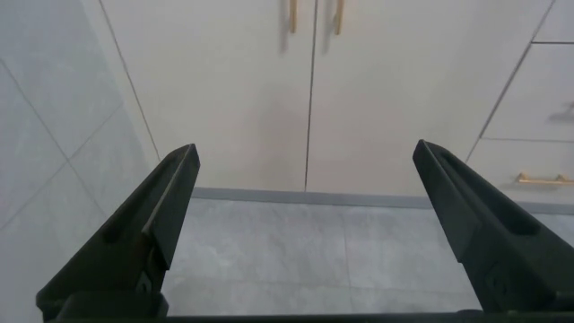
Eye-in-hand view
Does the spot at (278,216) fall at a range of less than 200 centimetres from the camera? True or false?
true
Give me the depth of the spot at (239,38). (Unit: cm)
57.5 centimetres or so.
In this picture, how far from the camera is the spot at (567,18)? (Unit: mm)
Depth: 521 millimetres.
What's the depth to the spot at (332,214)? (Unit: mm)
Roughly 973 millimetres.
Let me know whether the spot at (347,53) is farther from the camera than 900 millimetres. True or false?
false
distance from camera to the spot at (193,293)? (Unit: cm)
Estimated at 77.2 centimetres.
